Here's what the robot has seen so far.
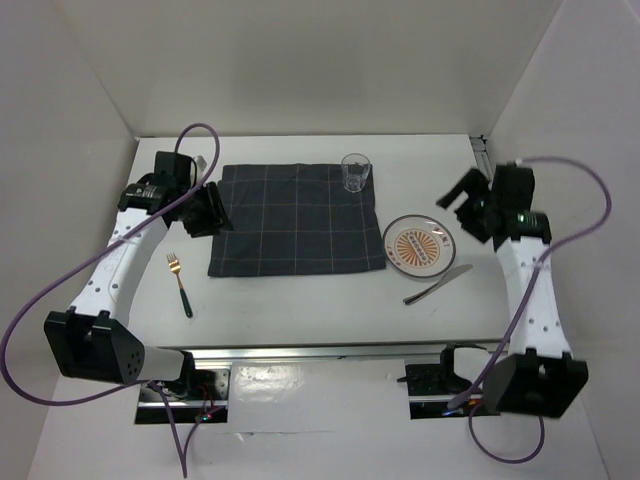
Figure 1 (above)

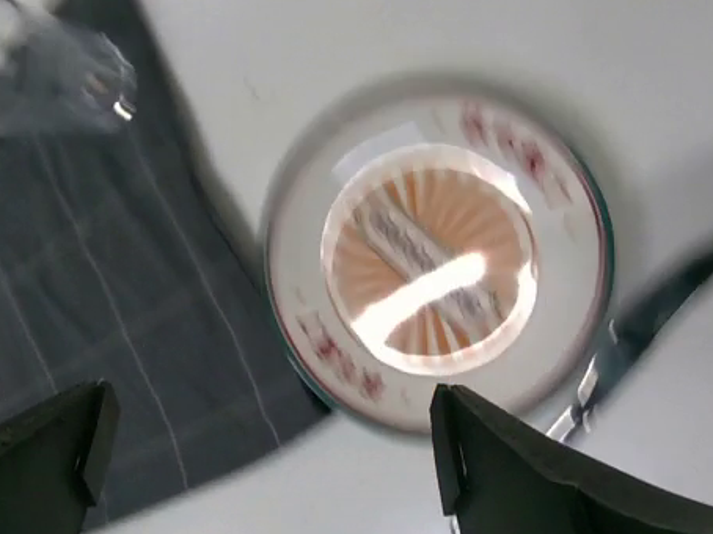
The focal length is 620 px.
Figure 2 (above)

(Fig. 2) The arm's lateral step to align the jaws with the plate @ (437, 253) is 3.3 inches to the right.
